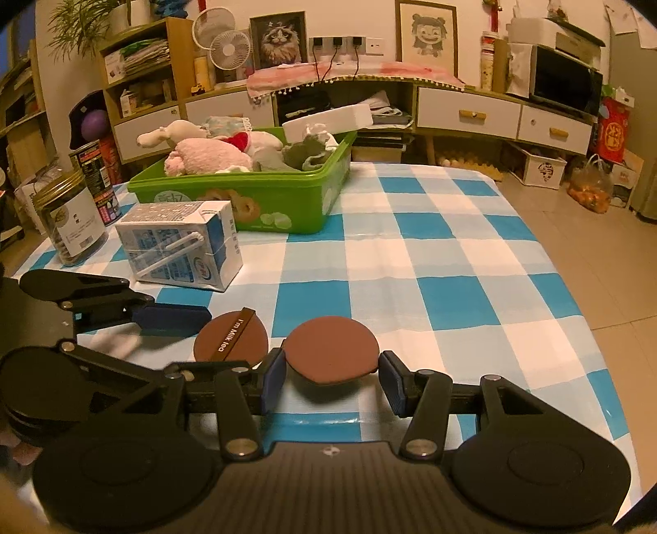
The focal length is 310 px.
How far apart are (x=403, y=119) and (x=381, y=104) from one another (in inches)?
4.72

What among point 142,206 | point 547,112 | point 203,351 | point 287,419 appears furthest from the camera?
point 547,112

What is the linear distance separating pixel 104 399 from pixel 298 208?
0.766ft

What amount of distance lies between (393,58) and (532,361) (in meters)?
1.458

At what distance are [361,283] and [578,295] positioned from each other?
0.789 m

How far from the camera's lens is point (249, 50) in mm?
948

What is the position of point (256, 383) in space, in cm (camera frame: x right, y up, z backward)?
(-2.7, -3.5, -10.4)

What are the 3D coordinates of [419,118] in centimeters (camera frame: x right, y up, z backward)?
(34.7, 65.6, -104.1)

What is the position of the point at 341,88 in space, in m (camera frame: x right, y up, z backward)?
(0.046, 0.810, -1.067)

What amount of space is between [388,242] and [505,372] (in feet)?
0.530

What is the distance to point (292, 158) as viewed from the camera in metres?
0.327

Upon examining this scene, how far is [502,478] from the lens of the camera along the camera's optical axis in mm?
41

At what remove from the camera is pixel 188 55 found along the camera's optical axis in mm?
932

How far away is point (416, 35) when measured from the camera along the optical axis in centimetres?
100.5

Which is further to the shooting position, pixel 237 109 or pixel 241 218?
pixel 237 109

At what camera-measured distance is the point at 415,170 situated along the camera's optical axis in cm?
43.7

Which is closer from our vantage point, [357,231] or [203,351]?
[203,351]

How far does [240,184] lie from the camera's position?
269 mm

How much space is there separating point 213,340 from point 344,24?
145.4 centimetres

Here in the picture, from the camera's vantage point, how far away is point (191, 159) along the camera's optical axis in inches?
11.21

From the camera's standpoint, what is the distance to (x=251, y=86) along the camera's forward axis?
3.182 ft

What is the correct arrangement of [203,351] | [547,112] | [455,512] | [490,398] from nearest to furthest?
1. [455,512]
2. [490,398]
3. [203,351]
4. [547,112]

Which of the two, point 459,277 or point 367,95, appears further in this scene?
point 367,95
